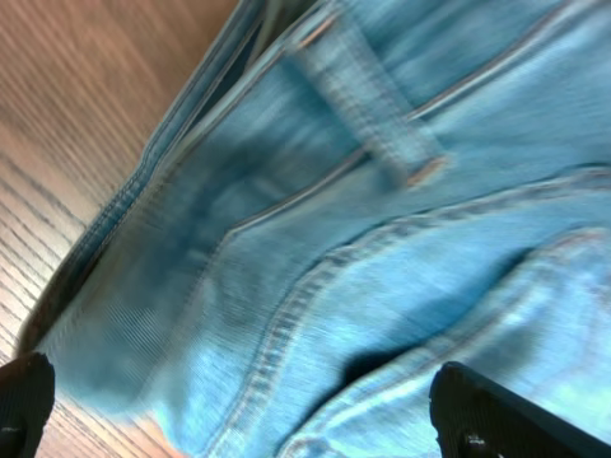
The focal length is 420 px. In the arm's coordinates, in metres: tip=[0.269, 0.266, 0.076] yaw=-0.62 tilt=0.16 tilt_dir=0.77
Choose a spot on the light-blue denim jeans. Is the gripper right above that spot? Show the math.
Light-blue denim jeans: pixel (373, 223)
Spot straight below the gripper: (238, 250)
Gap right in the image ≈ 0.056 m
Gap up in the image ≈ 0.012 m
Image right, in the arm's axes = (cos(yaw), sin(yaw)) = (cos(-0.62), sin(-0.62)) = (0.814, -0.581)
Image up, in the arm's axes = (-sin(yaw), cos(yaw)) = (0.581, 0.814)
Move = gap right * image right + gap up * image up = 0.056 * (0.814, -0.581) + 0.012 * (0.581, 0.814) = (0.053, -0.023) m
Goal = tip + move = (0.269, 0.266) + (0.053, -0.023) = (0.322, 0.243) m
Distance to move = sqrt(0.053^2 + (-0.023)^2) = 0.058 m
Lined up (within 0.02 m)? 0.058 >= 0.02, so no
